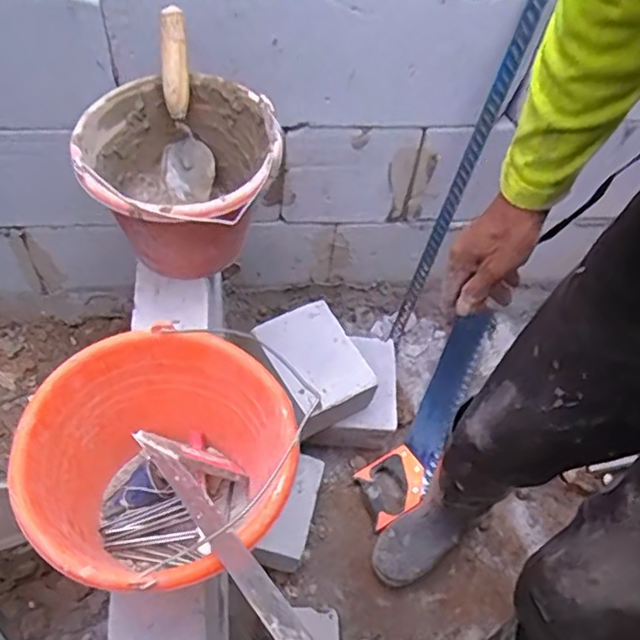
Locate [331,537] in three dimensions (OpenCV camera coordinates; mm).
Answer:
(21, 406, 1061)

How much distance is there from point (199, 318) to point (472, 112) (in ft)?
1.818

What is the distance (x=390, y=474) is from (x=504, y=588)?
0.916 feet

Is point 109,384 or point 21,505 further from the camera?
point 109,384

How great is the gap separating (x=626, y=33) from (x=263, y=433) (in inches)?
15.75

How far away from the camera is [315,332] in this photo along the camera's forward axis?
1.097 m

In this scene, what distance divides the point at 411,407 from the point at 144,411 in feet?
2.462

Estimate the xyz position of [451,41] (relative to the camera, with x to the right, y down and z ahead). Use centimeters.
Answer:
(17.7, -38.1, 95.6)

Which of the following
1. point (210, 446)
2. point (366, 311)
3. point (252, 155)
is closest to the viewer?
point (210, 446)

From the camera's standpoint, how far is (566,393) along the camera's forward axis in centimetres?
60.3

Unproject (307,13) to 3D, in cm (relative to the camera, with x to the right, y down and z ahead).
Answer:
(-2.5, -41.3, 91.7)

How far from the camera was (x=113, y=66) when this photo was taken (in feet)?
3.105

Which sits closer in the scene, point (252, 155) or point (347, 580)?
point (252, 155)

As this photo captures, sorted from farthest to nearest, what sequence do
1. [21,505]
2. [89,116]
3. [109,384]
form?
[89,116] > [109,384] > [21,505]

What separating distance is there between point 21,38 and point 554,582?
98.9 cm

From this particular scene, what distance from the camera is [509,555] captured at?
3.514ft

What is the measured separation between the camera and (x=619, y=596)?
1.736 ft

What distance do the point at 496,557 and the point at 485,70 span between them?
0.798m

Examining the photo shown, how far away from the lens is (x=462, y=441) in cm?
71.3

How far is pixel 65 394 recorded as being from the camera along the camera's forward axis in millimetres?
534

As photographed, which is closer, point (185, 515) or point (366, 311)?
point (185, 515)

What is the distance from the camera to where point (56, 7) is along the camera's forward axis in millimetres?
874

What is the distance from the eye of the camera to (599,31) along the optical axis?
1.524 feet
